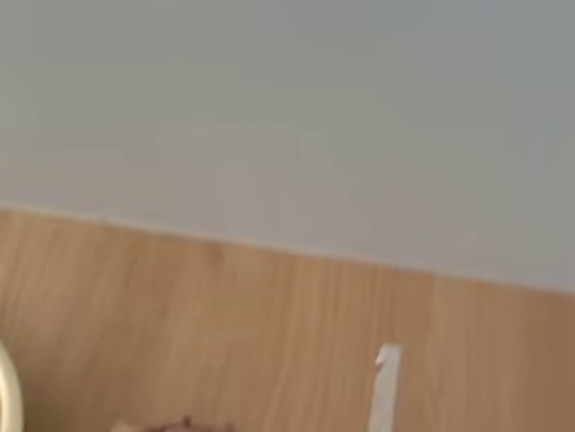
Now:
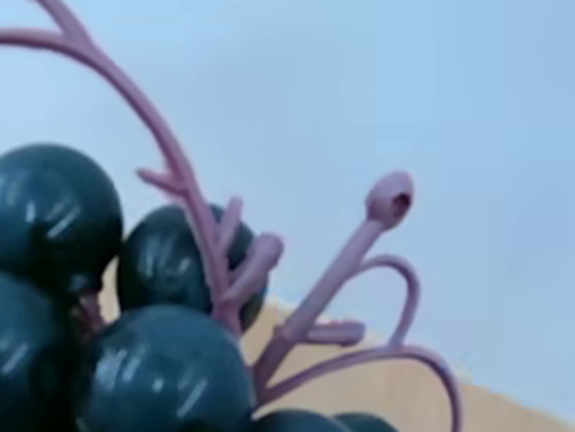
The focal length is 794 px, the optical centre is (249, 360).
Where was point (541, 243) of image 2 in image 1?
[354, 81]
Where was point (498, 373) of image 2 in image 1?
[359, 239]
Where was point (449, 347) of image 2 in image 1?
[310, 224]
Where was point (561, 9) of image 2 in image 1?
out of view
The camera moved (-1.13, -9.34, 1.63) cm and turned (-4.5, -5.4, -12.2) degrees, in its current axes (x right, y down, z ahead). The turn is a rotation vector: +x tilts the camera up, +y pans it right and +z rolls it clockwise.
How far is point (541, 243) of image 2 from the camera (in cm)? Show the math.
Same point in image 1: (354, 81)
Lens distortion: small
Without the rotation = (354, 81) rotated by (4.5, 5.4, 12.2) degrees = (502, 41)
Shift in y = 41 - 243 = -202 px
Pixels from centre = 41 - 360 = -319 px
Depth = (focal length * move down - pixels from centre * move ahead) / shift = (794 * (-9.34) - (-319) * 1.63) / (-202) = (-7415.96 - (-519.97)) / (-202) = -6895.99 / (-202) = 34.1 cm
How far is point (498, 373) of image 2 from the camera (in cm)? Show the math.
Same point in image 1: (359, 239)
Lens distortion: small
Without the rotation = (359, 239) rotated by (4.5, 5.4, 12.2) degrees = (469, 207)
Shift in y = 207 - 373 = -166 px
Pixels from centre = 207 - 360 = -153 px
Depth = (focal length * move down - pixels from centre * move ahead) / shift = (794 * (-9.34) - (-153) * 1.63) / (-166) = (-7415.96 - (-249.39)) / (-166) = -7166.57 / (-166) = 43.2 cm
